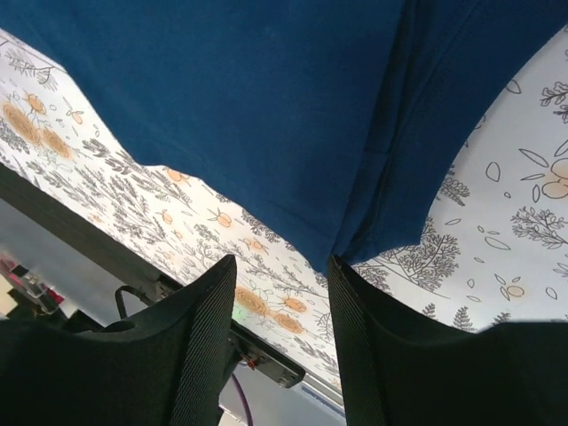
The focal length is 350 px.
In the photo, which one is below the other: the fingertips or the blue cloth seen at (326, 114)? The fingertips
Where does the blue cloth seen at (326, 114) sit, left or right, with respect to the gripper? Right
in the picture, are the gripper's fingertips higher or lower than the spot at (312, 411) Higher
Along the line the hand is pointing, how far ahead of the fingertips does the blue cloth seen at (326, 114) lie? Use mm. 40 millimeters
